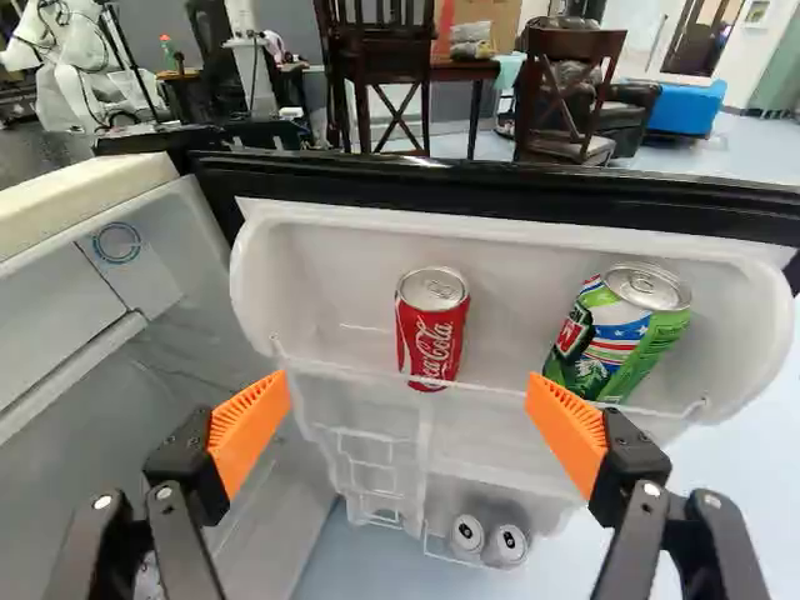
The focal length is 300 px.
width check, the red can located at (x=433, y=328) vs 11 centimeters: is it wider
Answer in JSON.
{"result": false}
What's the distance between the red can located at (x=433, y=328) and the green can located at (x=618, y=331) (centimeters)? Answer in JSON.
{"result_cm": 11.9}
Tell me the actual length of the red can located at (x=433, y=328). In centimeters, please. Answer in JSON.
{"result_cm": 9.1}
